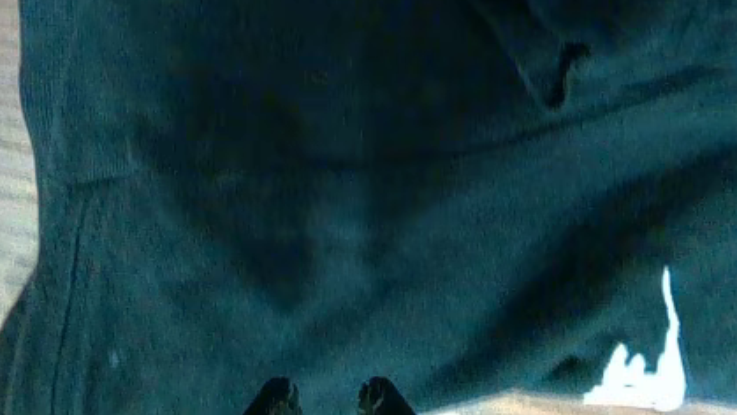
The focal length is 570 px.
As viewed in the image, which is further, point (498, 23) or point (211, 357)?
point (211, 357)

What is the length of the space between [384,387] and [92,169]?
0.072 metres

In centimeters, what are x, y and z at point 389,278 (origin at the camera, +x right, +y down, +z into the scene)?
(0.4, 1.6, 12.6)

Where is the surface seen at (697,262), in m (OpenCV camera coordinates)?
(0.069, 0.012, 0.125)

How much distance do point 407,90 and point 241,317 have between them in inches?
2.44

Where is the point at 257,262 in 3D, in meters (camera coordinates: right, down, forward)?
(-0.024, 0.012, 0.123)

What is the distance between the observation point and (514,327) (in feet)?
0.430

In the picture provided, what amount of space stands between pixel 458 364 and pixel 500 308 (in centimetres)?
1.7

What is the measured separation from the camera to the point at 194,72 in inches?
4.15

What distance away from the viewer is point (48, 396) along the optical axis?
5.17 inches

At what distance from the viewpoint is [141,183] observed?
0.113 metres

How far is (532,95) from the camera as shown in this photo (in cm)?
11.1

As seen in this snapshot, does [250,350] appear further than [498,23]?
Yes

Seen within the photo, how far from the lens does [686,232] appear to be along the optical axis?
122 millimetres

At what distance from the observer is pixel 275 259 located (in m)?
0.123

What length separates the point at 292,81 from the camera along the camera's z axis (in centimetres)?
10.8

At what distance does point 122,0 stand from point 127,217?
4.3 centimetres

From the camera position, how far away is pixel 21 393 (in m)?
0.130

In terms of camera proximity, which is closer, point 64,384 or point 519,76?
point 519,76

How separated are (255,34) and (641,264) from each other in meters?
0.092
